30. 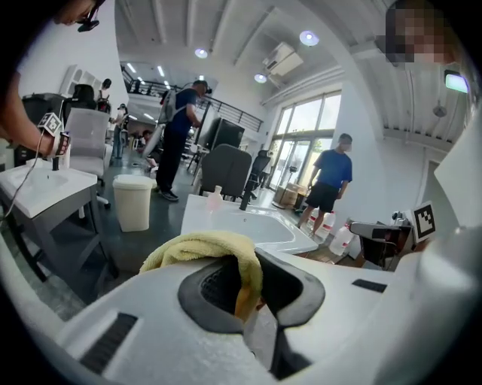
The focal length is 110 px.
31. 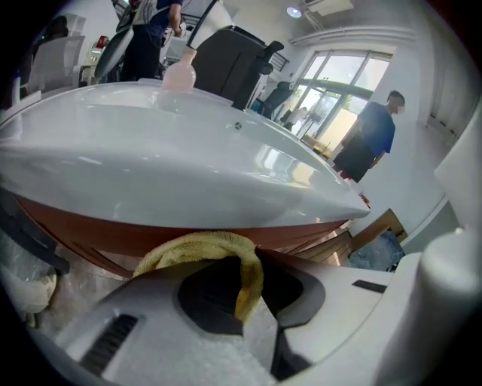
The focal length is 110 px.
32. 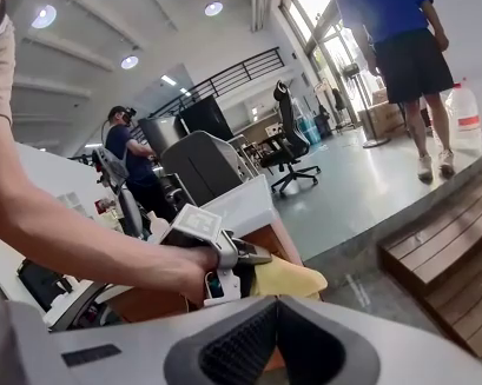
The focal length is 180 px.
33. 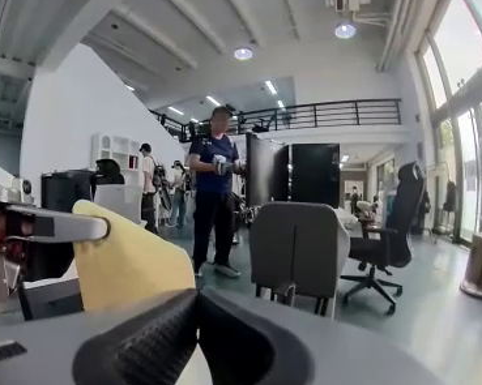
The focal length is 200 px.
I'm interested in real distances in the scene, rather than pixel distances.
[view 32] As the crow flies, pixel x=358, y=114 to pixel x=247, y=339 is 10 ft.
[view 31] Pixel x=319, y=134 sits 9 ft from the camera.
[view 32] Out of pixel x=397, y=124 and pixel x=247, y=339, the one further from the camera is pixel x=397, y=124.
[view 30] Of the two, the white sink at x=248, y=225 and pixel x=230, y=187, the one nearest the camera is the white sink at x=248, y=225.
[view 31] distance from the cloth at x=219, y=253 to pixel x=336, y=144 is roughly 11 ft
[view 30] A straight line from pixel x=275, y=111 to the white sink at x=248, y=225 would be 20 ft long.
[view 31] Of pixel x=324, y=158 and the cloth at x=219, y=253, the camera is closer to the cloth at x=219, y=253.
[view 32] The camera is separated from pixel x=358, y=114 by 7 ft.
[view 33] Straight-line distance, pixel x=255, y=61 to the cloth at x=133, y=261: 21 ft.
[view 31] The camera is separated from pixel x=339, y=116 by 7 ft.
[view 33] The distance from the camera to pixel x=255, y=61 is 18 ft.
